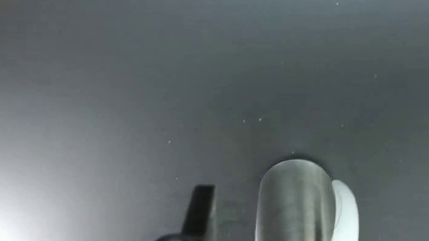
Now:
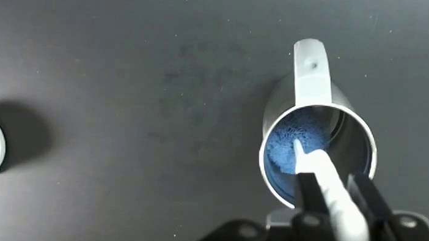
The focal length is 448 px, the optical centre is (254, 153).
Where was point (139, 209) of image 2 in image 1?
out of view
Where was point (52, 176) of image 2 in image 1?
out of view
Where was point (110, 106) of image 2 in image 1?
out of view
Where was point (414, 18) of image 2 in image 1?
[377, 147]
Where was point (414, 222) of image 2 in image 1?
on the gripper
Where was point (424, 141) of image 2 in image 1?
[413, 238]
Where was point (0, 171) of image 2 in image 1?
out of view
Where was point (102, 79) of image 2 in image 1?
out of view
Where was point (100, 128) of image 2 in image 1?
out of view
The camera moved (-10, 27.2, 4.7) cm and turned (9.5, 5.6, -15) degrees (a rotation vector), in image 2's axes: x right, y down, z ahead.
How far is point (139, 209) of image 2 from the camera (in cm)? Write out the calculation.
Same point in image 1: out of view, so can't triangulate
Depth by eye: about 59.1 cm
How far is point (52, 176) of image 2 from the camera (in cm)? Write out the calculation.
Same point in image 1: out of view, so can't triangulate
Depth by eye: about 58.7 cm
